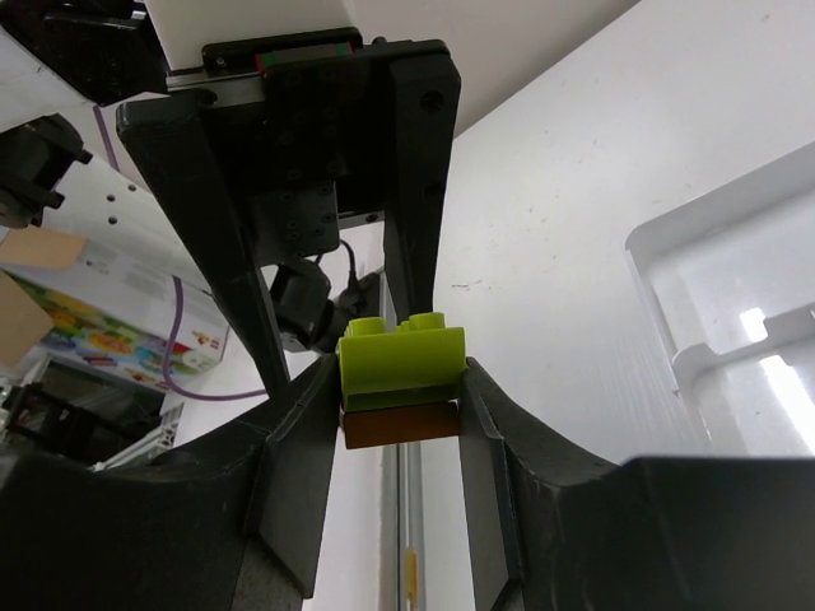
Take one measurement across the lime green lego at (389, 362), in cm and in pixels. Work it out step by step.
Real span ≈ 3.2 cm
Endpoints: (340, 366), (466, 356)
Span in the image = sqrt((466 - 340)^2 + (366 - 356)^2) = 126 px
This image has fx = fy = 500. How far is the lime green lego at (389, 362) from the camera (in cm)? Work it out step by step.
Distance from the camera = focal length * real span / span in the image = 500 * 3.2 / 126 = 12.7 cm
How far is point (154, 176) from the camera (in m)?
0.145
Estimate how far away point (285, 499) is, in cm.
8.4
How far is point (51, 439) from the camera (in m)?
2.100
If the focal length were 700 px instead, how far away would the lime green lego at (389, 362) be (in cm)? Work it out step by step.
Distance from the camera = focal length * real span / span in the image = 700 * 3.2 / 126 = 17.8 cm
